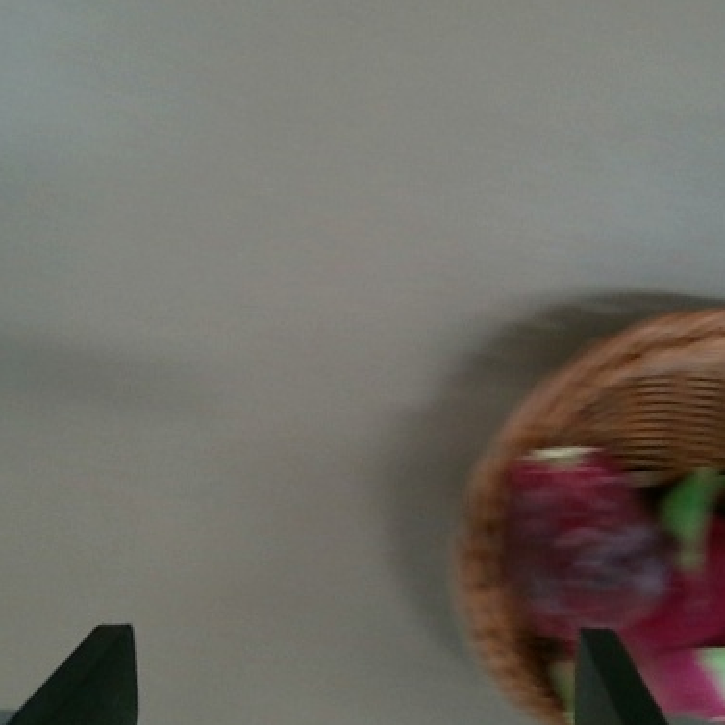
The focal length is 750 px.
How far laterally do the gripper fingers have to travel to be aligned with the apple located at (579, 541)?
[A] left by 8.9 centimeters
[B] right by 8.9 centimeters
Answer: [B]
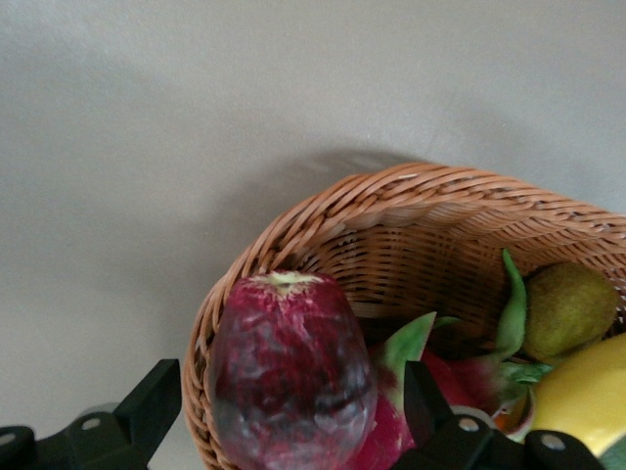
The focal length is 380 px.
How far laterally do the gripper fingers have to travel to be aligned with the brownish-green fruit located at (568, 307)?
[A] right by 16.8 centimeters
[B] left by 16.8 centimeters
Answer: [A]
